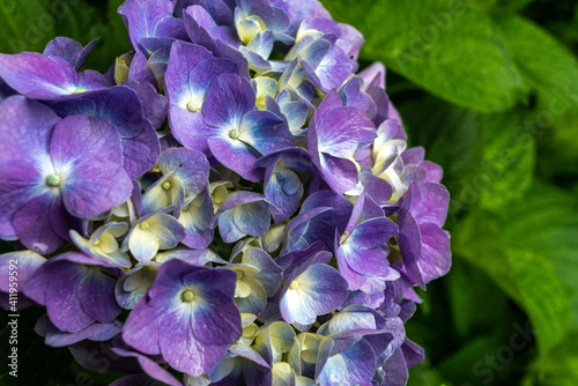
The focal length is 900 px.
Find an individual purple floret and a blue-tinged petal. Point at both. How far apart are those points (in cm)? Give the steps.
Individual purple floret: at (186, 317), depth ≈ 24.4 cm
Blue-tinged petal: at (89, 165), depth ≈ 23.6 cm
Difference across the image ≈ 4.8 cm
Depth difference = 24.4 - 23.6 = 0.8 cm
Total distance = sqrt(difference across the image^2 + depth difference^2) = sqrt(4.8^2 + 0.8^2) = 4.9 cm
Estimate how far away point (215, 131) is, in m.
0.26
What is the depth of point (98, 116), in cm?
24.5
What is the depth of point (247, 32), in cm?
28.2
